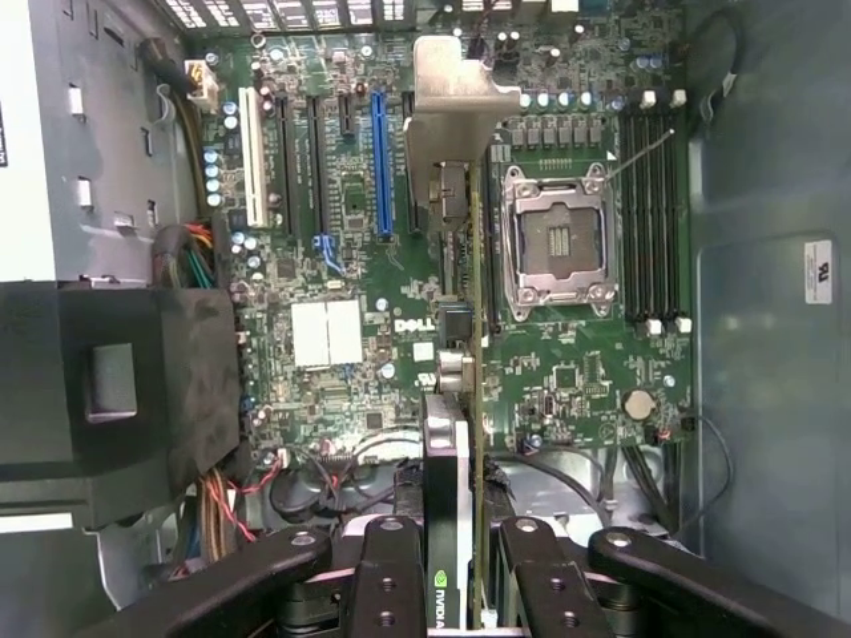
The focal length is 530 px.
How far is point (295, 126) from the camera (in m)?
0.34
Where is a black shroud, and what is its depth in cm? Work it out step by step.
Position in the image: (120, 386)
Opposite edges: (120, 290), (120, 520)
Size in the image = 520 - 290 = 230 px
Actual size ~ 9.7 cm
Distance = focal length * actual size / size in the image = 530 * 9.7 / 230 = 22.4 cm
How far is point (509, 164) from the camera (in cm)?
34.7
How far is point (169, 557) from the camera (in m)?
0.26
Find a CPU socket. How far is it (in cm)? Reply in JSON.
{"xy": [559, 246], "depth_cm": 35.0}
